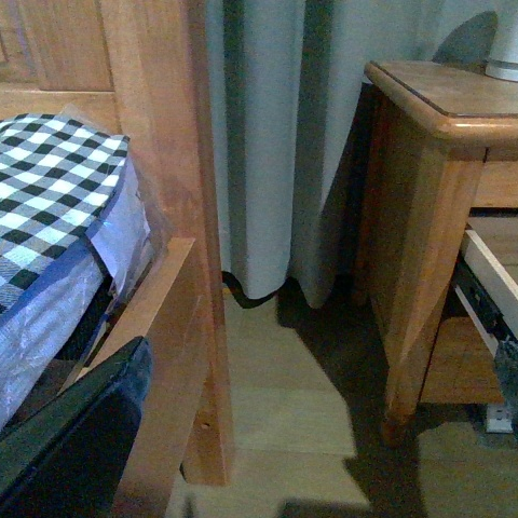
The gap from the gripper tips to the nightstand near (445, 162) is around fourteen inches.
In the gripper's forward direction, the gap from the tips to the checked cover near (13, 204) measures six inches.
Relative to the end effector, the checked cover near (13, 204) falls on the left.
